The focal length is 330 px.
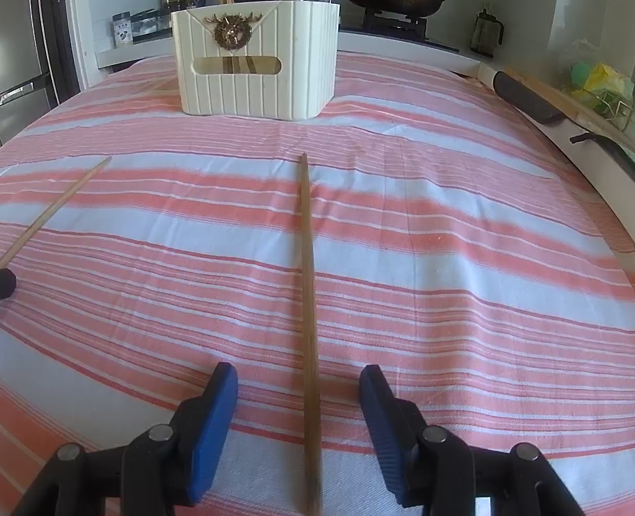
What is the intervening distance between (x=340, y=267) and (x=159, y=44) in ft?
2.779

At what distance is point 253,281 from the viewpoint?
0.152m

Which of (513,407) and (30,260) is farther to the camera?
(30,260)

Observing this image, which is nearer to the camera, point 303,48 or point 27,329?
point 27,329

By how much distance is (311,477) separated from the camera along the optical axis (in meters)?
0.091

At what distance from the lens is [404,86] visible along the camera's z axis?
0.431 m

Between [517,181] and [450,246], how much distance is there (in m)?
0.152

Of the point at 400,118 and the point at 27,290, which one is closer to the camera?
the point at 27,290

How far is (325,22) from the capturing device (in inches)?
9.80

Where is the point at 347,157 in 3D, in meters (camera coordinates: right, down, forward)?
(0.024, -0.081, 0.251)

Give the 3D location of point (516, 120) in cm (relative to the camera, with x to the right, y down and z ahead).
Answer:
(33.5, -23.7, 43.3)

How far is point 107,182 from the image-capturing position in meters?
0.215

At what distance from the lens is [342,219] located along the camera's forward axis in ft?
0.632

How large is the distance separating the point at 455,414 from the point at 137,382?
0.128 meters

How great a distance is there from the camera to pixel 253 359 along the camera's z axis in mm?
123

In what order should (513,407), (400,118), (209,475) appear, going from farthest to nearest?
(400,118) > (513,407) > (209,475)

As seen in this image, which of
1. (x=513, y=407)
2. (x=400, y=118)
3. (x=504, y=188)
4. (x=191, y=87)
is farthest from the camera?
(x=400, y=118)

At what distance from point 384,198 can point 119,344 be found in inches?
7.03

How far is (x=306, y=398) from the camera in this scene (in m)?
0.113

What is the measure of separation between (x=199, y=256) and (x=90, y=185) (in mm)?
146

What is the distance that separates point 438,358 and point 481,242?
9.7 cm

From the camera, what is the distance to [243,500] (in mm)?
82

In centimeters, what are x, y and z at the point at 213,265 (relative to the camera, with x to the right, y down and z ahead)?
(-5.3, 0.4, 15.9)
